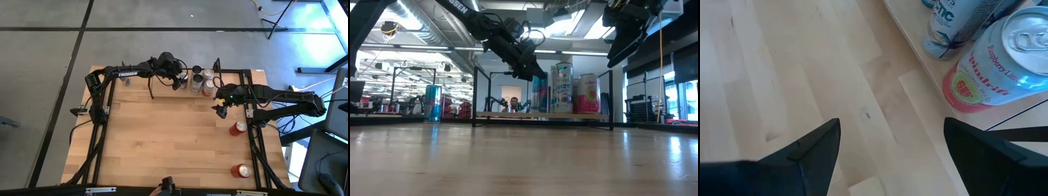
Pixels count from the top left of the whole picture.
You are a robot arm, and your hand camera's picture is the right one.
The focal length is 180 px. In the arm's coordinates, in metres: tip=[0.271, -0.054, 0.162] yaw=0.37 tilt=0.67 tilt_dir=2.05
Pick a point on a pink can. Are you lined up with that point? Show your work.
Pink can: pixel (996, 71)
Going straight down, the gripper lands at: (889, 144)
Gap right in the image ≈ 0.081 m
Gap up in the image ≈ 0.046 m
Image right, in the arm's axes = (cos(yaw), sin(yaw)) = (cos(0.37), sin(0.37)) = (0.932, 0.362)
Image up, in the arm's axes = (-sin(yaw), cos(yaw)) = (-0.362, 0.932)
Move = gap right * image right + gap up * image up = 0.081 * (0.932, 0.362) + 0.046 * (-0.362, 0.932) = (0.059, 0.072) m
Target = tip + move = (0.271, -0.054) + (0.059, 0.072) = (0.330, 0.018) m
Distance to move = sqrt(0.059^2 + 0.072^2) = 0.093 m
Lined up (within 0.02 m)? 0.093 >= 0.02, so no
